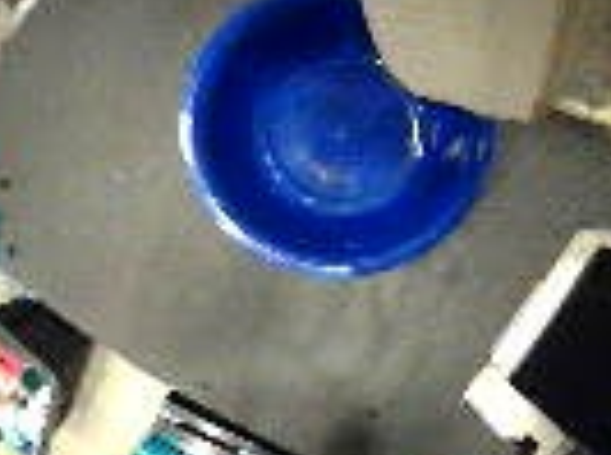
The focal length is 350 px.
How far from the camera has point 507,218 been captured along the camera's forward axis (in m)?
0.24

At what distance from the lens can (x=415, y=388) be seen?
250 mm

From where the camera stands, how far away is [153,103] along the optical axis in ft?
0.89

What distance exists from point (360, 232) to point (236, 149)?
93 millimetres

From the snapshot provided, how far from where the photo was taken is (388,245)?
7.65 inches

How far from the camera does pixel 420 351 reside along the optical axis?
24.9 cm

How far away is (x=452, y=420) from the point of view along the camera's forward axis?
0.25 meters

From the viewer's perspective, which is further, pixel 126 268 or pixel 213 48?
pixel 126 268

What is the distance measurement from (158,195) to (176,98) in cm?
7.2

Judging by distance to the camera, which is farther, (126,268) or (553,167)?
(126,268)

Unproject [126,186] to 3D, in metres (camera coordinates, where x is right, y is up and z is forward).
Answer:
(-0.138, 0.037, 0.274)

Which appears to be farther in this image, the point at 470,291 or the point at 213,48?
the point at 470,291

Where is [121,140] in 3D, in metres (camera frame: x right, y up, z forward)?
(-0.143, 0.073, 0.274)

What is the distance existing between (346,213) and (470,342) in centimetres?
13.9

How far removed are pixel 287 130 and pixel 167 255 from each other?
0.12 meters

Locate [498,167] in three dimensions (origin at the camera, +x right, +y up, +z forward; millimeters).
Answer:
(137, 51, 240)

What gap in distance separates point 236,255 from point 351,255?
104 mm

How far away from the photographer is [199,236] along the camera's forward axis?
0.877 feet

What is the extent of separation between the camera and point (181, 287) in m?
0.27

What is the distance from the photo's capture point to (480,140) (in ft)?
0.62

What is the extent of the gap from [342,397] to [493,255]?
16.5 cm
